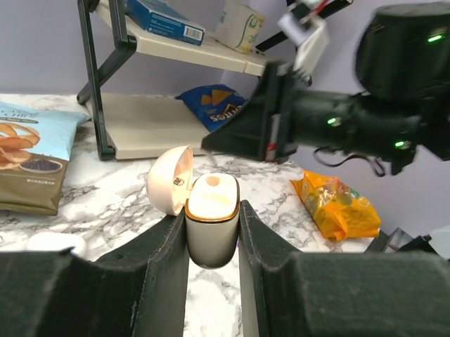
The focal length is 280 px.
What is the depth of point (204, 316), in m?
0.36
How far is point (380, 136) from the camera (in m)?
0.24
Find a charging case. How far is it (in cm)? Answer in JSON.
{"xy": [209, 200], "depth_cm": 12.1}
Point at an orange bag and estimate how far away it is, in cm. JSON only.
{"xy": [342, 214], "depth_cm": 57.5}
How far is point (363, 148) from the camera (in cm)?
25.4
